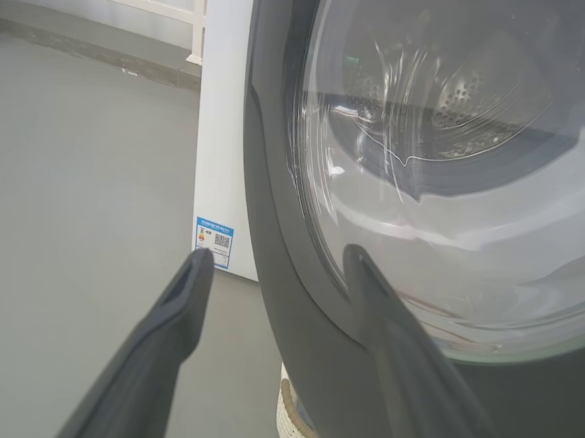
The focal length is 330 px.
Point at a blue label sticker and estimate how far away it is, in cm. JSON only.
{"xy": [215, 235], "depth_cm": 54.2}
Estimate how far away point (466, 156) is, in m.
0.42
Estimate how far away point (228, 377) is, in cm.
47.6
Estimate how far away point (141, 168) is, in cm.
78.4
